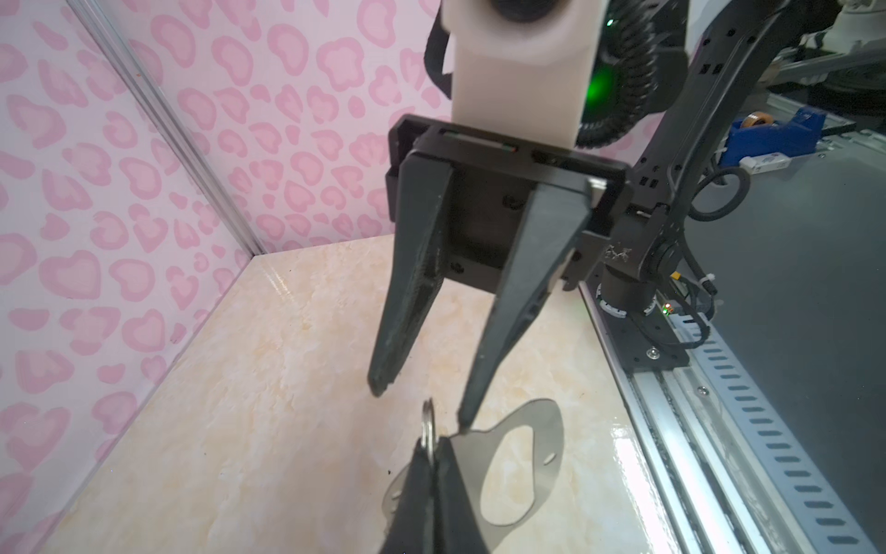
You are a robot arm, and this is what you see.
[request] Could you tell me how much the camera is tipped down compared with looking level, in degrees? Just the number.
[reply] 41
